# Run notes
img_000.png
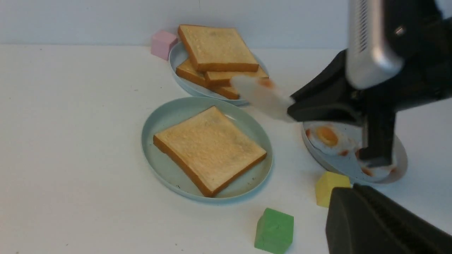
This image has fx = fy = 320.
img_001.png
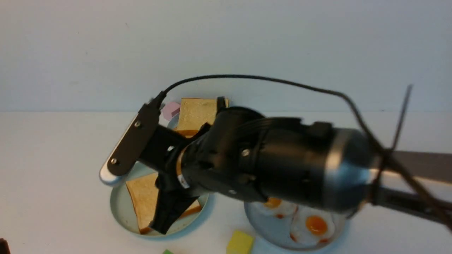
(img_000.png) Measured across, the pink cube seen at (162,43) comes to 3.8 cm.
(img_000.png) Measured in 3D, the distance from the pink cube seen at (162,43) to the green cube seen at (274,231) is 37.3 cm.
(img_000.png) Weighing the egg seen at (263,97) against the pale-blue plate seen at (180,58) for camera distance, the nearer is the egg.
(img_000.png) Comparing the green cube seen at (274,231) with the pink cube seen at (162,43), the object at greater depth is the pink cube.
